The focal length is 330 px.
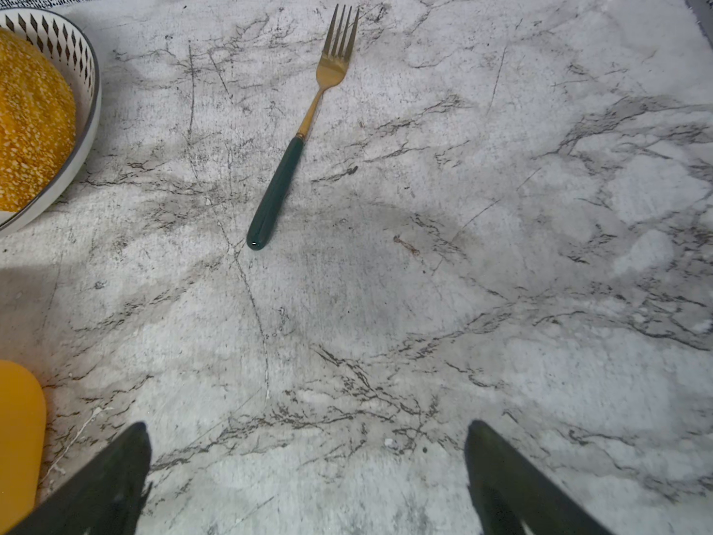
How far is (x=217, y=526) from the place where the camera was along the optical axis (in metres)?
0.17

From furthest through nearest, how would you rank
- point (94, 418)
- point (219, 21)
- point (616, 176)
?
point (219, 21)
point (616, 176)
point (94, 418)

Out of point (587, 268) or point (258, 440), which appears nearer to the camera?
point (258, 440)

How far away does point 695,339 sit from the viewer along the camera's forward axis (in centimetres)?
21.3

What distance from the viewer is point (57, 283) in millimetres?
208

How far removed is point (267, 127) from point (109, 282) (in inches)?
6.30

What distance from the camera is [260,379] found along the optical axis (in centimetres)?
19.7

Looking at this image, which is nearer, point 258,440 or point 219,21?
point 258,440

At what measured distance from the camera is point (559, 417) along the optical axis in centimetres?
19.9

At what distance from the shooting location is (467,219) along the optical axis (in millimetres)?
230

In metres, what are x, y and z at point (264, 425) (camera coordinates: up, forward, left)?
(-0.087, 0.190, 0.056)

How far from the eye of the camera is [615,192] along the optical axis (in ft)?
0.78

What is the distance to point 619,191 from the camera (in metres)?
0.24

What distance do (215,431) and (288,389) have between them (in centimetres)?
5.0

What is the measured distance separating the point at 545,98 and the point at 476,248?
12.5 cm

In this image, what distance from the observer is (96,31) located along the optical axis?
0.907ft

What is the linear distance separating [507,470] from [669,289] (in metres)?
0.20

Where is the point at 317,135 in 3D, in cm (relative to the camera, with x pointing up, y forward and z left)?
(9.5, 24.7, 3.2)

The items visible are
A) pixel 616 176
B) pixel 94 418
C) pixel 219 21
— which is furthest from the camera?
pixel 219 21

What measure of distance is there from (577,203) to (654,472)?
0.469ft

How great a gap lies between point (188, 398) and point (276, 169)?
159 millimetres

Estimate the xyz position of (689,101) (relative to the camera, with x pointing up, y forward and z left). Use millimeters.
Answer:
(108, 260, -226)
